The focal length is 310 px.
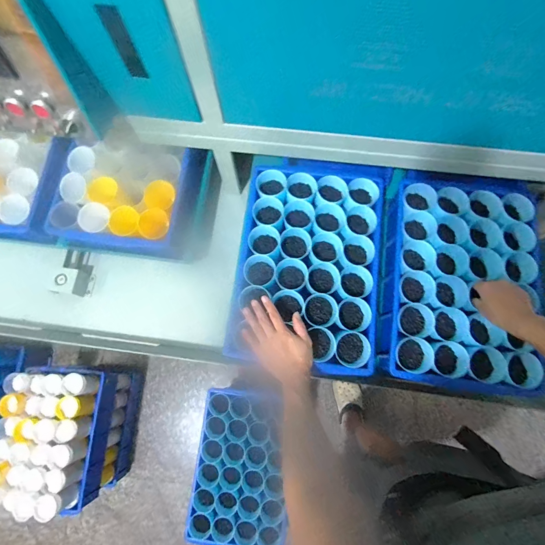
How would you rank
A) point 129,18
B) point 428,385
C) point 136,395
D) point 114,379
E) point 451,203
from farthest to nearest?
point 136,395
point 114,379
point 451,203
point 428,385
point 129,18

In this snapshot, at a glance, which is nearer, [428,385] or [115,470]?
[428,385]

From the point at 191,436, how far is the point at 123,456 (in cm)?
23.9

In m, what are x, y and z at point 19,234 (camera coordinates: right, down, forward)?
(-0.537, -0.080, 0.663)

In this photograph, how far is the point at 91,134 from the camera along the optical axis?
55.3cm

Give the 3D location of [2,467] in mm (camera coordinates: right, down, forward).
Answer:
(-735, 530, 827)

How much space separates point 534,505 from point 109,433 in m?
1.125

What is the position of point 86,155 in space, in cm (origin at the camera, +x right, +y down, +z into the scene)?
(-40.3, -25.1, 68.3)

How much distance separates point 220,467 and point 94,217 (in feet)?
2.381

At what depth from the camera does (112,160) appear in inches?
27.34

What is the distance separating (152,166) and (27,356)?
2.907 ft

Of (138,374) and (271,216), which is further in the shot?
(138,374)

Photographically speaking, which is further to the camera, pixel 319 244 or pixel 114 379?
pixel 114 379

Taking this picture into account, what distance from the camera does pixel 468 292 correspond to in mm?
609

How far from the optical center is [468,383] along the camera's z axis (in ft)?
1.901

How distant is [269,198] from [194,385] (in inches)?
34.54

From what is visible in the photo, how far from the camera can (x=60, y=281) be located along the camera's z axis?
2.348ft

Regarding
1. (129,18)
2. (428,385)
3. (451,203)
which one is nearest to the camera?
(129,18)

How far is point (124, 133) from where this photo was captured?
68.9cm

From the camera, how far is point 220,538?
2.708 feet

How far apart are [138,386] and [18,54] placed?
1063 millimetres

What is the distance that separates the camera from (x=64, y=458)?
0.838 m

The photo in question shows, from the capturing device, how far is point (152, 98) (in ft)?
1.812
